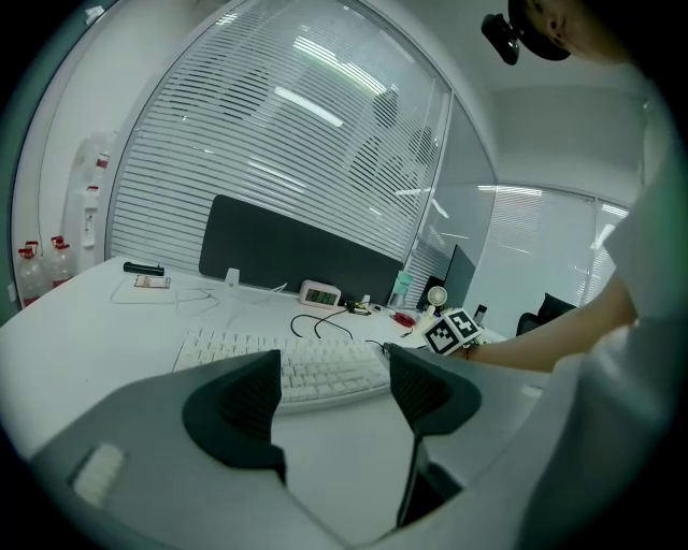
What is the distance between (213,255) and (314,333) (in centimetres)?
35.6

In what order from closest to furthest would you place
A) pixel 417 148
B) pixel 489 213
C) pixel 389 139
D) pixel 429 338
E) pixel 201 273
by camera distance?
pixel 429 338, pixel 201 273, pixel 389 139, pixel 417 148, pixel 489 213

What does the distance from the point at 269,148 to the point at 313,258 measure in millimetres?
389

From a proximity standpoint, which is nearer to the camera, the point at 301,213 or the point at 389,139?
the point at 301,213

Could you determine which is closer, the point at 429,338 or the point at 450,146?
the point at 429,338

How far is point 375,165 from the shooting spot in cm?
61.8

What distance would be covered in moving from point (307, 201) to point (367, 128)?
0.424 meters

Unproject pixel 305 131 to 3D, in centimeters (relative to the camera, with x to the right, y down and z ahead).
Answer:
(-12.5, -48.6, 44.4)

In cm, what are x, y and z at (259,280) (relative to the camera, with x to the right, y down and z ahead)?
(-25.9, 2.4, 47.6)

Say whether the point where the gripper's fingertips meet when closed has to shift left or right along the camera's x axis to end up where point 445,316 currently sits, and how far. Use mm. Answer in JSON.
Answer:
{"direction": "right", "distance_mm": 181}

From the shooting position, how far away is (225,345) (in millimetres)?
210

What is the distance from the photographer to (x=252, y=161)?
1.317ft

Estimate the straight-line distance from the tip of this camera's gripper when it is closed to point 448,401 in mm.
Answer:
73

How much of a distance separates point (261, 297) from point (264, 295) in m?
0.012

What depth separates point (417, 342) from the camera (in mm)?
531

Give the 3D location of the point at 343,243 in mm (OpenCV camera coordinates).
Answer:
(4, -109, 579)

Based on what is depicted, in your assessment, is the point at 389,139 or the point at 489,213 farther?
the point at 489,213

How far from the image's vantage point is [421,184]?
2.574 feet

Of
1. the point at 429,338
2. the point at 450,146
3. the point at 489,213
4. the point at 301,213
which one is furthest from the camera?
the point at 489,213

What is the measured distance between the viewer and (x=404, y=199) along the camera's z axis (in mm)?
749

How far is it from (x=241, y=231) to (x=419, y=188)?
877 mm

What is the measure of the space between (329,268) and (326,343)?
31.8 cm

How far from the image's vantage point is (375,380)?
0.868ft

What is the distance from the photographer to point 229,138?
34.1cm

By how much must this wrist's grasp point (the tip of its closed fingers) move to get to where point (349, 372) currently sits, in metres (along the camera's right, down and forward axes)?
(0.005, 0.122, 0.151)

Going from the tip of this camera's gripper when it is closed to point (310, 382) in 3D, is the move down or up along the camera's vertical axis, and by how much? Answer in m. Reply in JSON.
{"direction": "down", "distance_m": 0.109}

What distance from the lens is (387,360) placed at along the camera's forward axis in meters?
0.372
